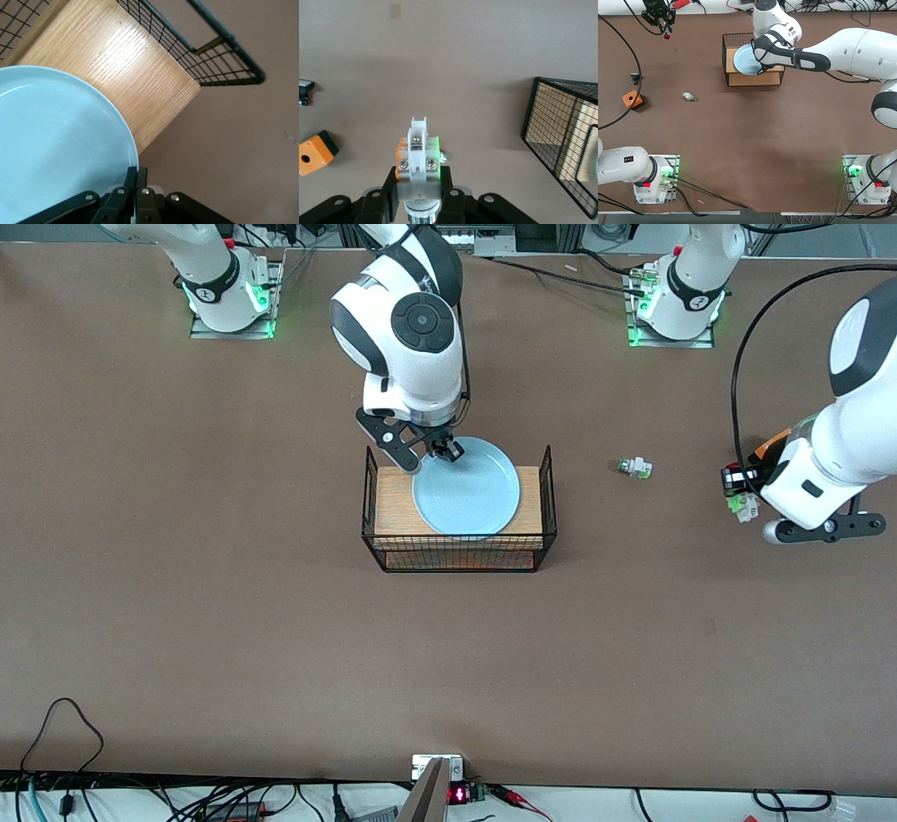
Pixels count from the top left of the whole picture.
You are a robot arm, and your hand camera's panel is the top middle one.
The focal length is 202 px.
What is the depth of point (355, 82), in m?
0.477
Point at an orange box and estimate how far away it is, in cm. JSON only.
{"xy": [312, 153], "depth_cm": 46.3}
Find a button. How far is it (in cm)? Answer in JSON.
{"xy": [418, 156], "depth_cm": 13.1}
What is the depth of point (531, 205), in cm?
56.8
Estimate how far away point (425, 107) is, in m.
0.491
